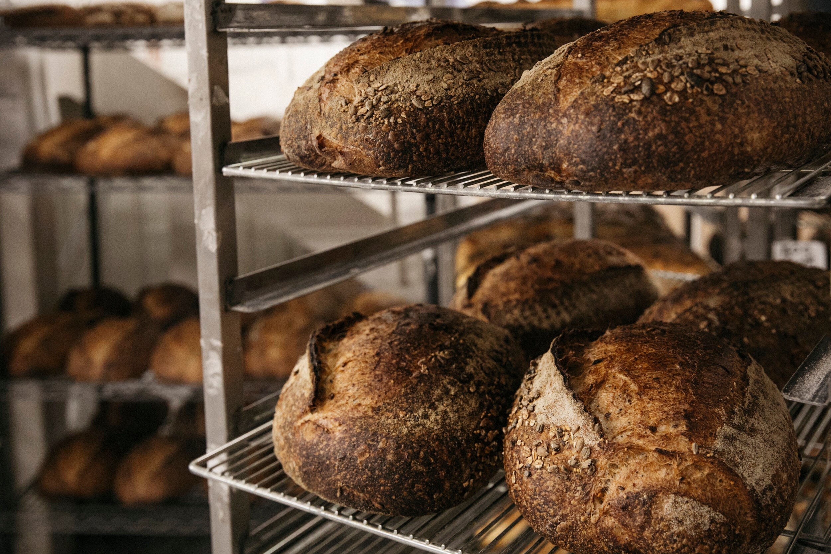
Question: What's the camera depth reading for the metal shelf frame bar at (361, 254)?
Answer: About 1.155 metres

Question: Tell me how far into the scene the rounded loaf top at (398, 409) sits, measured from the camera.
Answer: About 0.953 metres

Question: Q: distance between the metal shelf frame bar at (361, 254) and the grain-topped loaf at (407, 100)?
Answer: About 0.236 metres

Question: Using depth, how far is the rounded loaf top at (398, 409) from pixel (670, 28)?
Answer: About 0.366 metres

